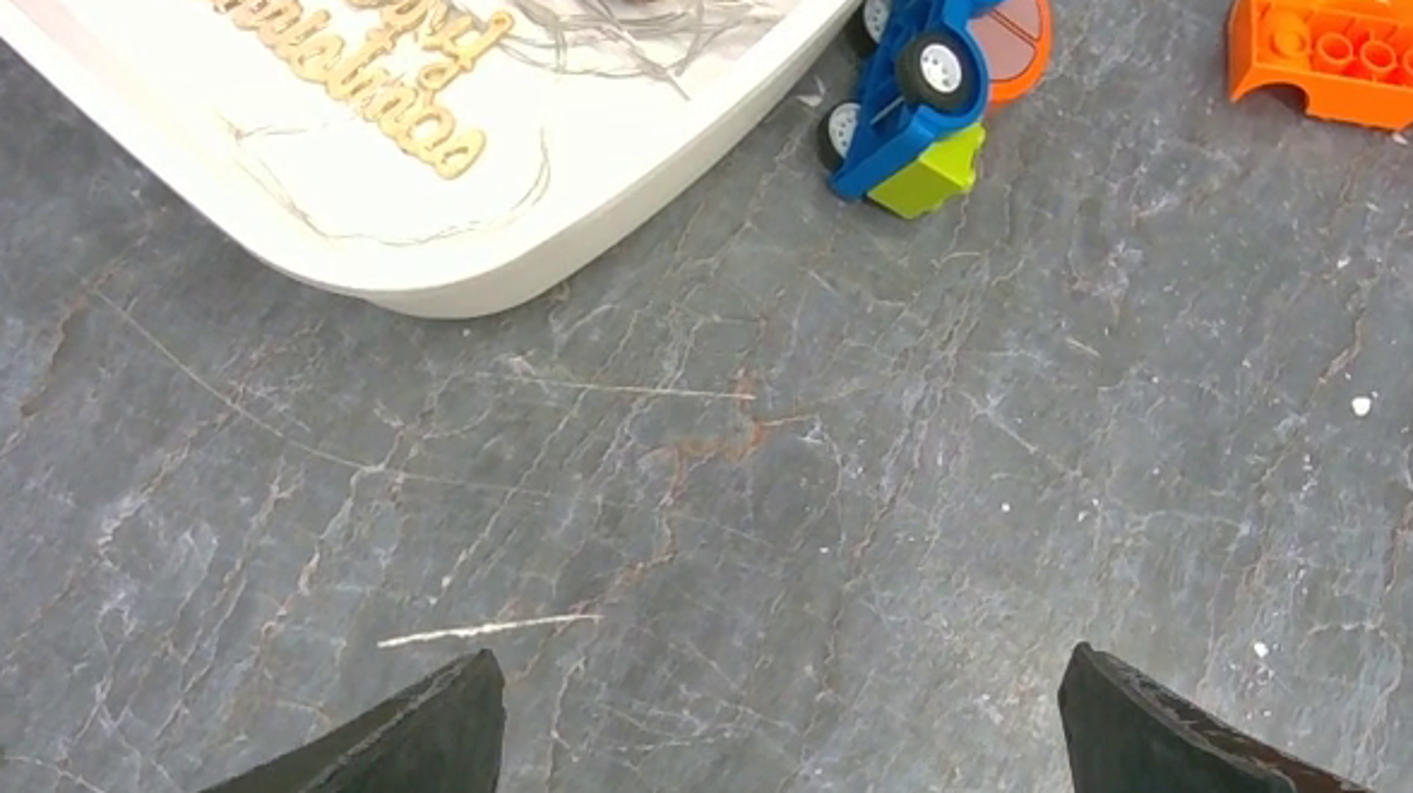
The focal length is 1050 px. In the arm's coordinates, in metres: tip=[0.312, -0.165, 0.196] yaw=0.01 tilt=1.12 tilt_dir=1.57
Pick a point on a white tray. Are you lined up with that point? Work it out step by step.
White tray: at (515, 229)
Where the gripper would land if lowered straight down: (772, 745)
Error right in the picture ≈ -0.069 m
Error up in the picture ≈ 0.130 m
Picture right, in the arm's axes = (cos(yaw), sin(yaw)) = (cos(0.01), sin(0.01)) = (1.000, 0.010)
Picture up, in the arm's axes = (-sin(yaw), cos(yaw)) = (-0.010, 1.000)
Move = error right × picture right + error up × picture up = -0.069 × (1.000, 0.010) + 0.130 × (-0.010, 1.000) = (-0.070, 0.129) m
Goal = tip + move = (0.312, -0.165) + (-0.070, 0.129) = (0.242, -0.036) m
Distance to move = √((-0.070)² + 0.129²) = 0.147 m
Lined up (within 0.02 m)? 0.147 ≥ 0.02, so no
